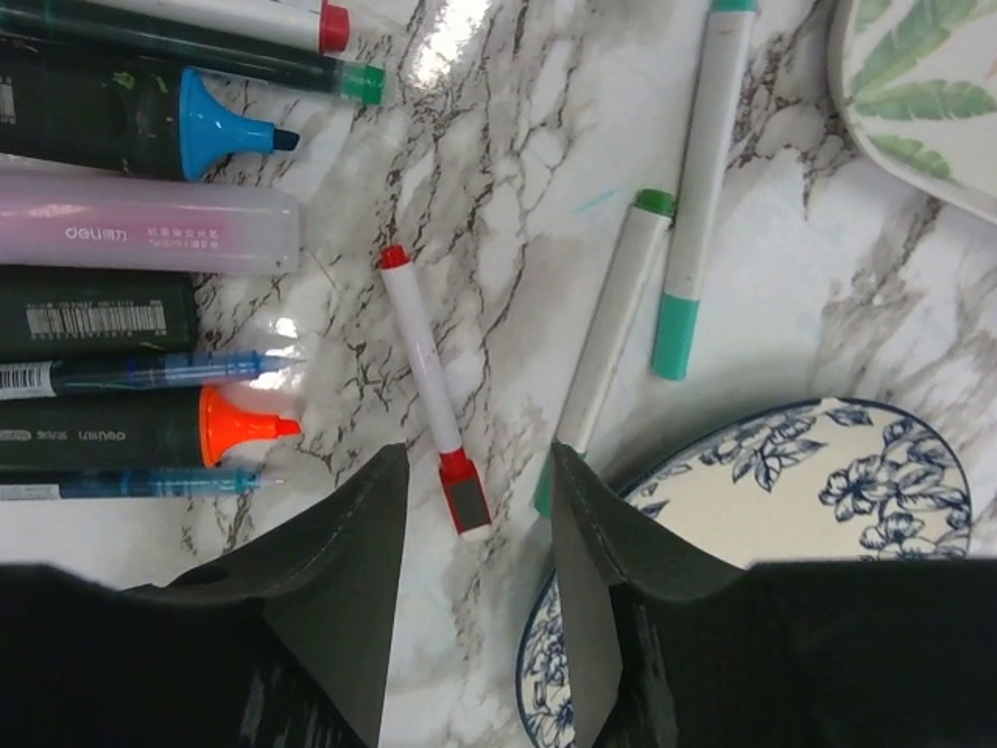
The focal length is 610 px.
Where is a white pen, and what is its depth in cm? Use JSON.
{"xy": [683, 304], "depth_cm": 20.7}
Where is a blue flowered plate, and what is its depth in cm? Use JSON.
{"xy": [829, 479], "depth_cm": 26.0}
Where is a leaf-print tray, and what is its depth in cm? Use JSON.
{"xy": [912, 61], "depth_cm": 19.9}
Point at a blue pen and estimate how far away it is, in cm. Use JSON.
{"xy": [95, 374], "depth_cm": 16.6}
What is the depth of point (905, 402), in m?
0.266
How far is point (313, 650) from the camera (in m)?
0.074
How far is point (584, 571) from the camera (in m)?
0.082
